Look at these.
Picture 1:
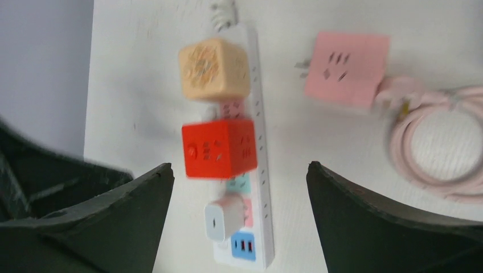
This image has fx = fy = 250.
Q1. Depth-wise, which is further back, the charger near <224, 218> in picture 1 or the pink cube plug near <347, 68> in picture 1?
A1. Looks like the charger.

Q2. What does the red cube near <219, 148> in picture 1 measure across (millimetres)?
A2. 78mm

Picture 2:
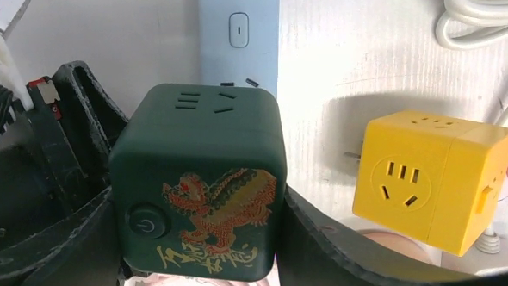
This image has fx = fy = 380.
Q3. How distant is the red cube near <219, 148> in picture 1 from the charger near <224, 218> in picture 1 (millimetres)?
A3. Approximately 81mm.

